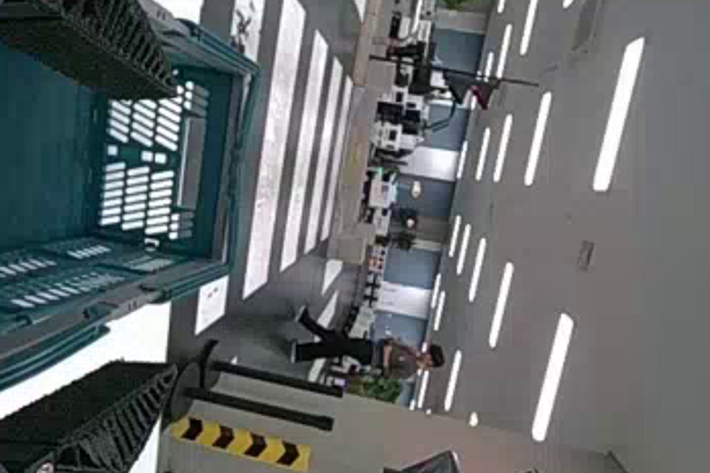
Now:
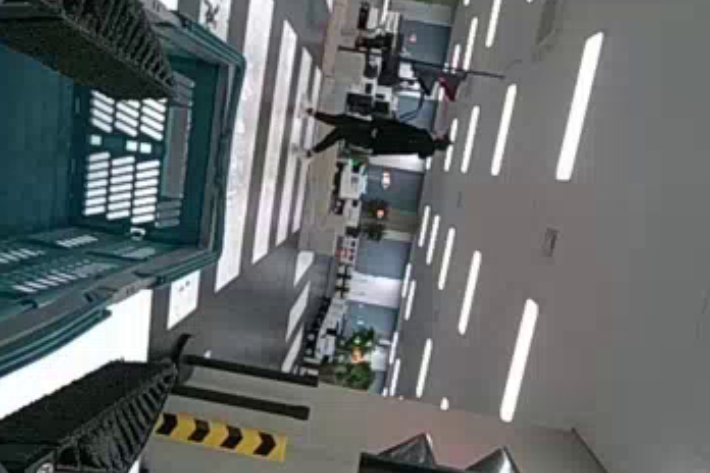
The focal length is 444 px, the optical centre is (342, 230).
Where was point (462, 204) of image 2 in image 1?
[493, 214]
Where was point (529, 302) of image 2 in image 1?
[563, 317]
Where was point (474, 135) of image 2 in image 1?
[507, 144]
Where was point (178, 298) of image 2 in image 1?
[206, 304]
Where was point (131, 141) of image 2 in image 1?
[146, 151]
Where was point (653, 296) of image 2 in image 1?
[699, 314]
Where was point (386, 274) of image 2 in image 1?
[416, 284]
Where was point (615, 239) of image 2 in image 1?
[656, 253]
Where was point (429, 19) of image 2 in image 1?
[462, 27]
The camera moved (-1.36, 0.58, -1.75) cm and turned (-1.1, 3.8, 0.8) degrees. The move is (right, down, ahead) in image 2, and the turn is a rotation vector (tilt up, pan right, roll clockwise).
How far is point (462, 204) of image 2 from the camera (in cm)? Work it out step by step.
Same point in image 1: (493, 214)
Lens distortion: small
With the camera's turn undone = (493, 214) rotated by (1.1, -3.8, -0.8) degrees = (461, 204)
Disparity in x = 461 − 462 = -1 px, too small to triangulate
Depth ≈ 831.1 cm
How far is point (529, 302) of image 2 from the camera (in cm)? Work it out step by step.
Same point in image 1: (563, 317)
Lens distortion: small
With the camera's turn undone = (563, 317) rotated by (1.1, -3.8, -0.8) degrees = (528, 303)
Disparity in x = 528 − 529 = -1 px, too small to triangulate
Depth ≈ 421.8 cm
